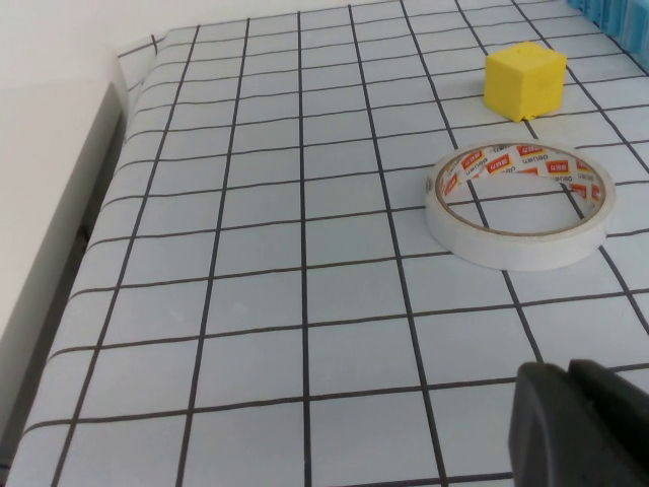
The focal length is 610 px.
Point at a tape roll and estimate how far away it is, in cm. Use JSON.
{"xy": [508, 251], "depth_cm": 30.6}
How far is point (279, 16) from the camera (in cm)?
64.7
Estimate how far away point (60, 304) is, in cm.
44.2
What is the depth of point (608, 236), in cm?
32.6
